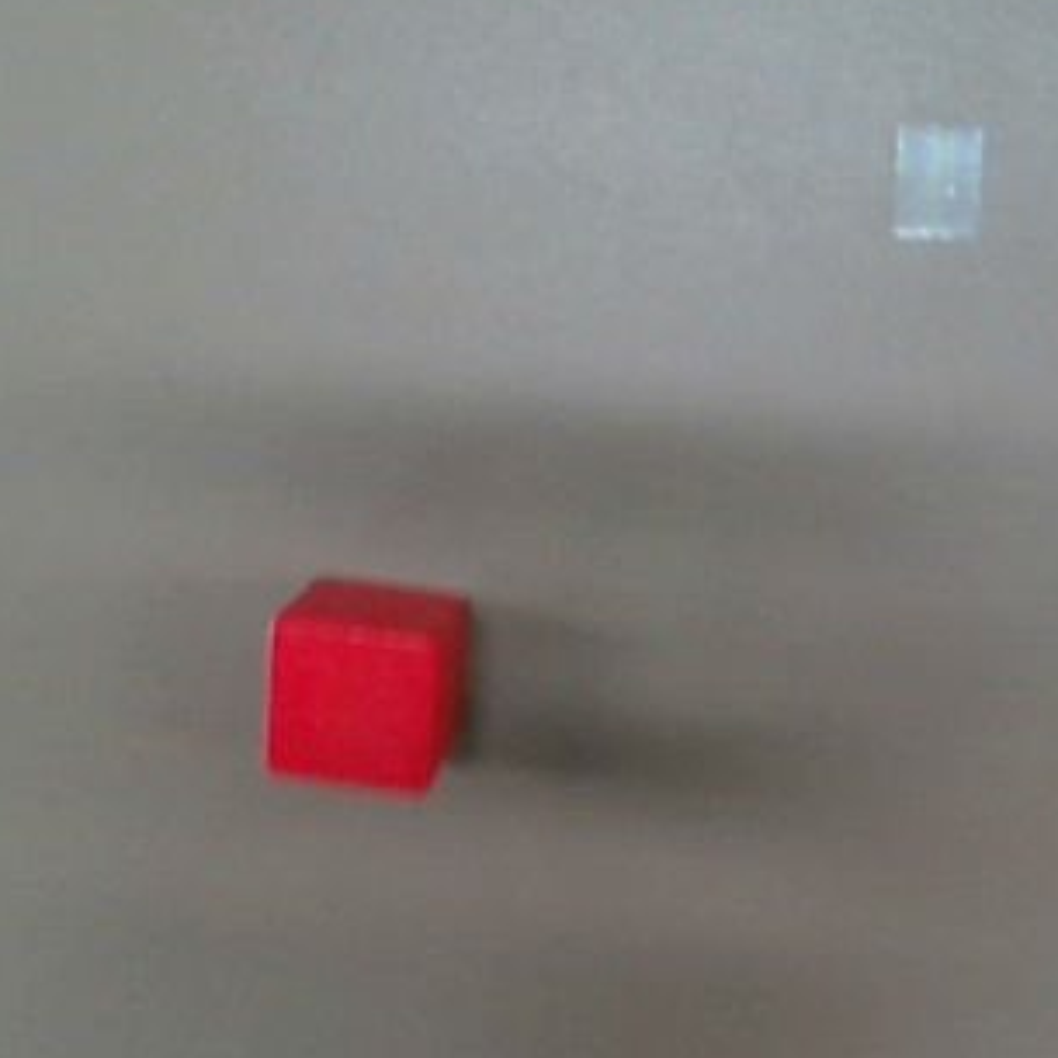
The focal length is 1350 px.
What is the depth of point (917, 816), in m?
0.431
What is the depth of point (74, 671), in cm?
43.5
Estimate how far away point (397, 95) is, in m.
0.381
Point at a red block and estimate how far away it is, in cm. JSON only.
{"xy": [365, 685], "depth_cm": 37.5}
